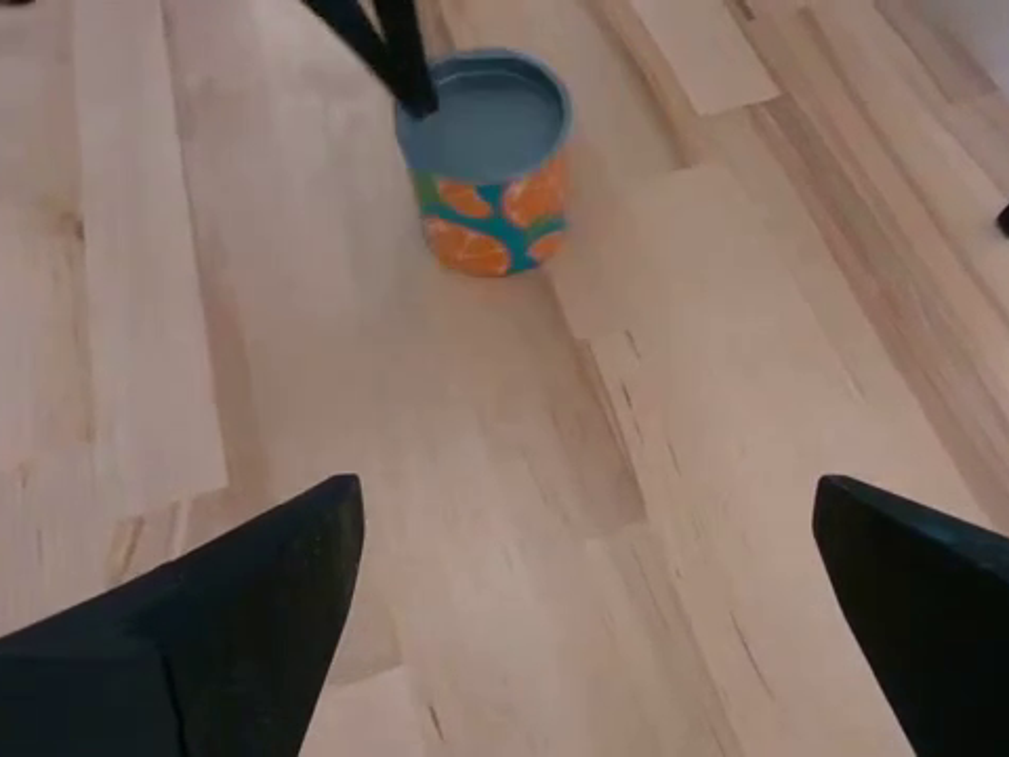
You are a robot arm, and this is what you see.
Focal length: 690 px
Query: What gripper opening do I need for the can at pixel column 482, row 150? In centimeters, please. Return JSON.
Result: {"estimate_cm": 5.4}
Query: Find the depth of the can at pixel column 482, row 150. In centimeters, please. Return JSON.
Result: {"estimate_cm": 24.0}
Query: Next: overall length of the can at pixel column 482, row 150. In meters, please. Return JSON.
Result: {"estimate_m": 0.082}
